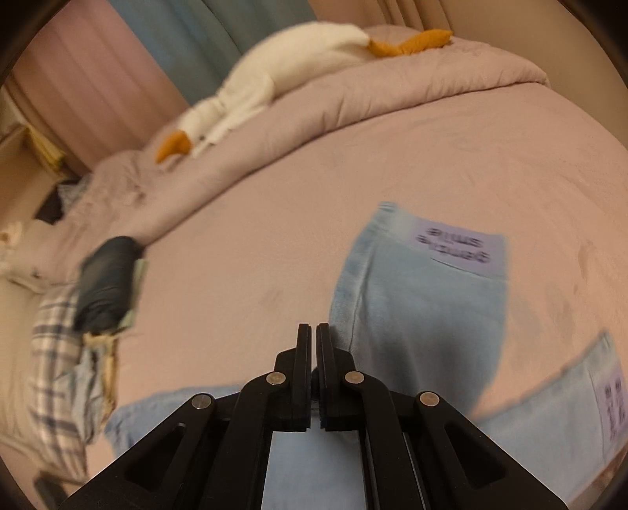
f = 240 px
* **the point at (283, 246) compared to the point at (283, 204), nearer:** The point at (283, 246)
* **the point at (234, 324) depth estimate:** 307 mm
* **Distance (the point at (283, 246), the point at (234, 324)):** 128 mm
* **nearer of the point at (143, 219) and the point at (166, 385):** The point at (166, 385)
